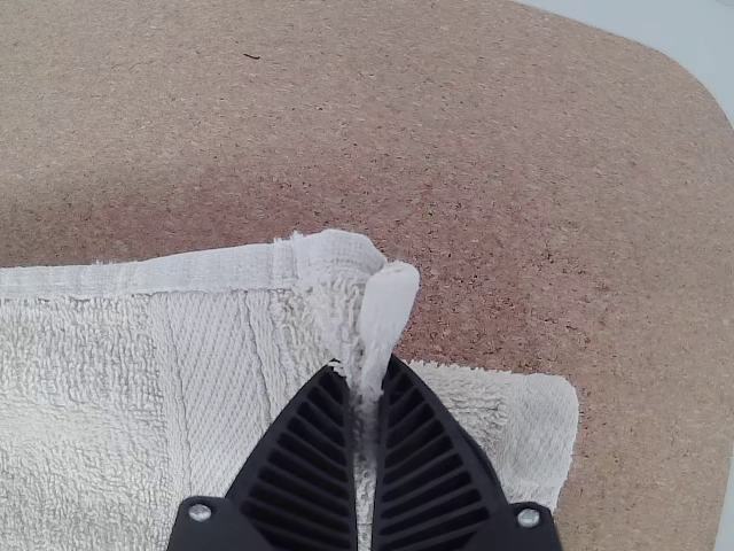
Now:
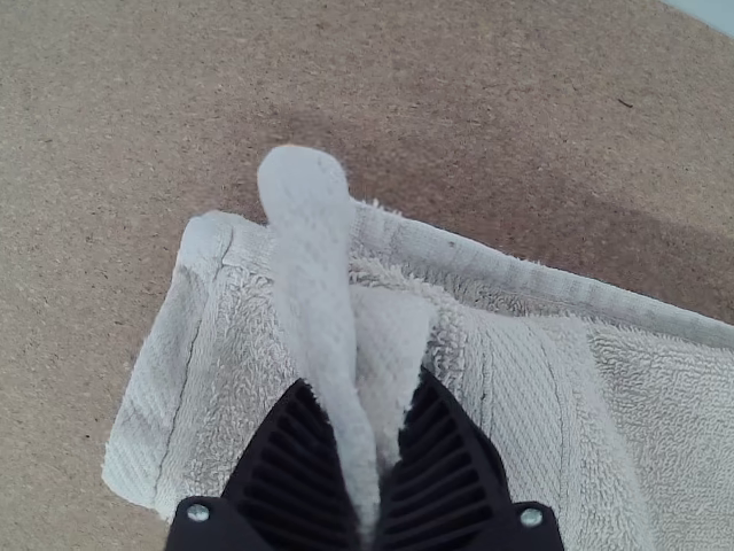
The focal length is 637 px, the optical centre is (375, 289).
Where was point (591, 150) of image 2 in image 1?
[199, 103]
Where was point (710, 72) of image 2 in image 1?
[380, 13]
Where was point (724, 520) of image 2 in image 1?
hidden
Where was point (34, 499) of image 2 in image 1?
out of view
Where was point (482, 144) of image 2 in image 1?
[97, 113]
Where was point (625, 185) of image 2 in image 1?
[232, 130]
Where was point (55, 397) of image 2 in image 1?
out of view
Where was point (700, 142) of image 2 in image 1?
[345, 80]
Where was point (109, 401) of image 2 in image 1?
out of view
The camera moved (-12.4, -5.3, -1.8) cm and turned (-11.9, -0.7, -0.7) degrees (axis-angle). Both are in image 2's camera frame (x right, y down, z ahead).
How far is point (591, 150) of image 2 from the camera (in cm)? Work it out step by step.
Match in image 1: (199, 103)
Lens distortion: too large to triangulate
Estimated depth ≈ 19.2 cm
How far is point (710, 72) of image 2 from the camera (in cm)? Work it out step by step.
Match in image 1: (380, 13)
Lens distortion: too large to triangulate
Estimated depth ≈ 19.7 cm
